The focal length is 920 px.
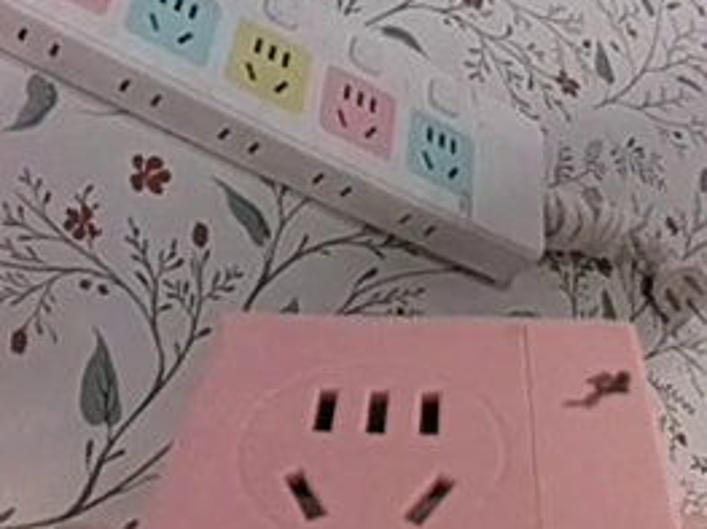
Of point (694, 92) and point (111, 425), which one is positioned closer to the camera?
point (111, 425)

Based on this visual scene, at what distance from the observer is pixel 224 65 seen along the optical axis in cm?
33.3

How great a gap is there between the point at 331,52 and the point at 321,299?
0.331 feet

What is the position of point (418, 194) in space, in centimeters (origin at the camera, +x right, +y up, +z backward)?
(2.6, 2.8, -36.5)

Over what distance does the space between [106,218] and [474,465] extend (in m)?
0.24

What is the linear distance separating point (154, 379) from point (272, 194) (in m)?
0.10

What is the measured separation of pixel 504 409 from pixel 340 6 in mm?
349

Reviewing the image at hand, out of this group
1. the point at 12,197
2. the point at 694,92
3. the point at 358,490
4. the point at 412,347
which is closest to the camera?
the point at 358,490

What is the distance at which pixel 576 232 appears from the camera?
42.8 cm

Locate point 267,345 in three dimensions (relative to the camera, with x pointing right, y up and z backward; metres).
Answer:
(-0.012, -0.011, -0.124)

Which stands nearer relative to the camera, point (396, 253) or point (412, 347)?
point (412, 347)

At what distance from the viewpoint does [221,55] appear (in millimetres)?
334

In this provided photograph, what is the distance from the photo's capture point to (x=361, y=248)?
378mm

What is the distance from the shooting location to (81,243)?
0.31 metres

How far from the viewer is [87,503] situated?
27.5 centimetres

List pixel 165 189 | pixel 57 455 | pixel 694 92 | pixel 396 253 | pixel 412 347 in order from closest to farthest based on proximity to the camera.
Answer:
pixel 412 347
pixel 57 455
pixel 165 189
pixel 396 253
pixel 694 92

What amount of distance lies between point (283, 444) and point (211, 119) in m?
0.24

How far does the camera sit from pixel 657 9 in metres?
0.63

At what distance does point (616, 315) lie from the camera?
457mm

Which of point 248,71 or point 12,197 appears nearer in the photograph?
point 12,197

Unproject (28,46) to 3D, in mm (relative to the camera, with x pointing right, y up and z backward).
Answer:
(-118, 75, -309)

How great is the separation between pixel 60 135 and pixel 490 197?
0.18m

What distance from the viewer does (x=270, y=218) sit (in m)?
0.36
